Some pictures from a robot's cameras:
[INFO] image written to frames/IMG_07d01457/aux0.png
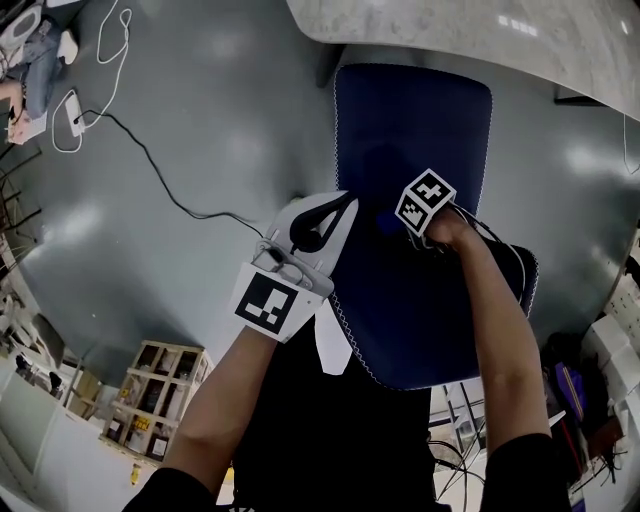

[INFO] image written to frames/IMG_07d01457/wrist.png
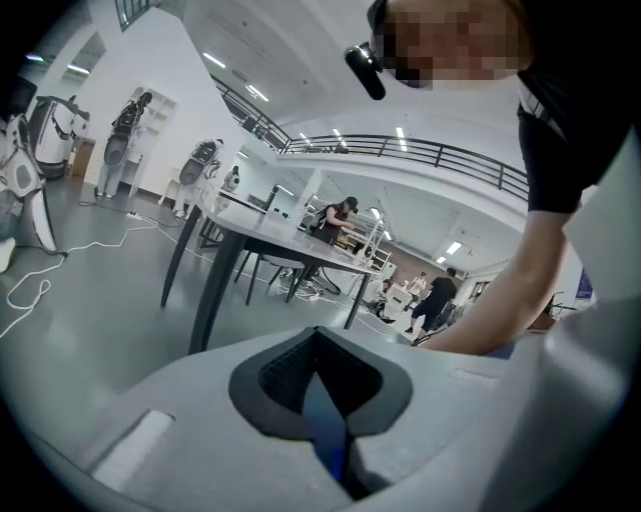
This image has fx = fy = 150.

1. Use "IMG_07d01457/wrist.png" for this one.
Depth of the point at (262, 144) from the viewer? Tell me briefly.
Somewhere near 4.55 m.
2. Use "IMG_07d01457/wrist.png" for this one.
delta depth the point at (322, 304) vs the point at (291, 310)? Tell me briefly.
Around 0.49 m deeper.
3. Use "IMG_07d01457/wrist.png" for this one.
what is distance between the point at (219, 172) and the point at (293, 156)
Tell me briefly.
About 2.61 m.
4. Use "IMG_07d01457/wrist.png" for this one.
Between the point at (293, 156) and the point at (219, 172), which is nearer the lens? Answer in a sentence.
Pretty sure it's the point at (219, 172).
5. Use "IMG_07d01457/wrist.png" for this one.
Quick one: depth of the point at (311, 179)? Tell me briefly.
About 3.91 m from the camera.
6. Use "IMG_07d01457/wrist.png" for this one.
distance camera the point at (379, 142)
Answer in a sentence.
The camera is 3.14 m from the point at (379, 142).
